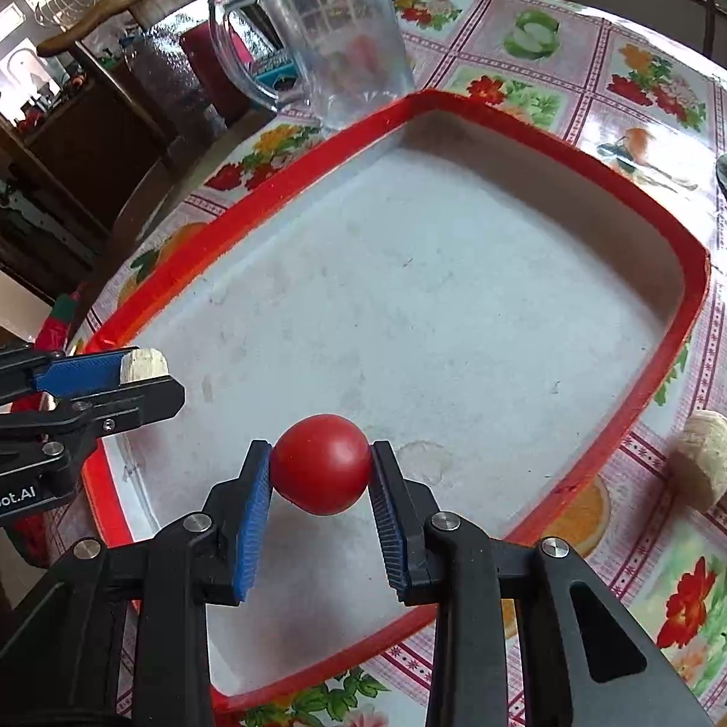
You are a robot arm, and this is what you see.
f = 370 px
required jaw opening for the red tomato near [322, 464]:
0.03 m
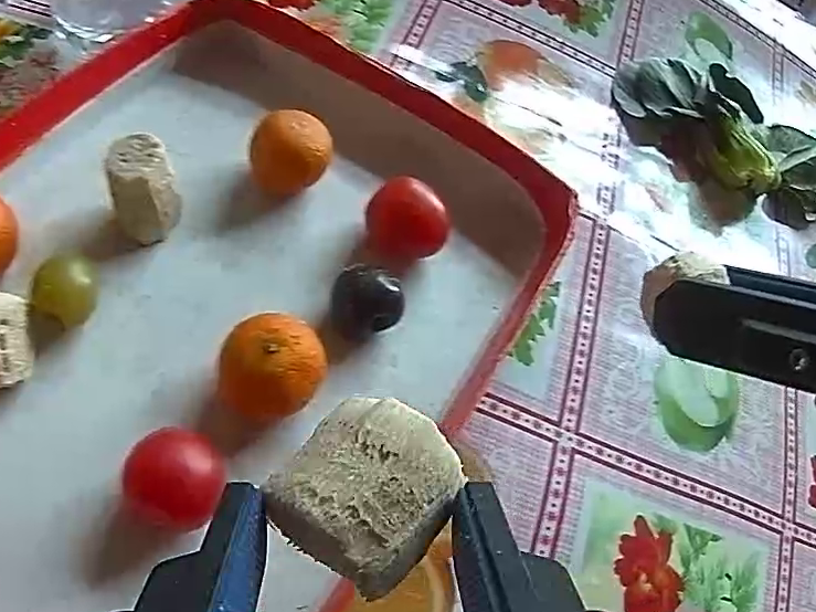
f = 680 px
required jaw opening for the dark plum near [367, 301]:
0.03 m
